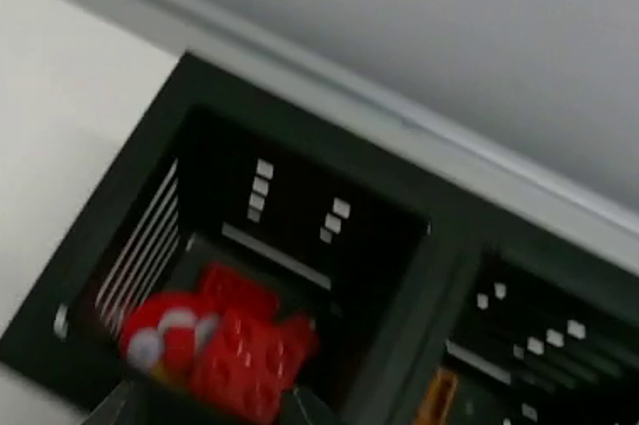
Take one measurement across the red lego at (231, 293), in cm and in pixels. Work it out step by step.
True size ≈ 3.3 cm
Endpoints: (201, 278), (273, 314)
Apparent size = √((273 − 201)² + (314 − 278)²) = 80 px
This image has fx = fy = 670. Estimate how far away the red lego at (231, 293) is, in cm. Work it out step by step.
Distance from the camera = focal length × true size / apparent size = 670 × 3.3 / 80 = 27.6 cm
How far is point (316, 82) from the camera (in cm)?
37.4
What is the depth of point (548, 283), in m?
0.186
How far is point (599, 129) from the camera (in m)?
0.343
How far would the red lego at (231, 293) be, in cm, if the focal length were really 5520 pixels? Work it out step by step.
Distance from the camera = focal length × true size / apparent size = 5520 × 3.3 / 80 = 227.7 cm
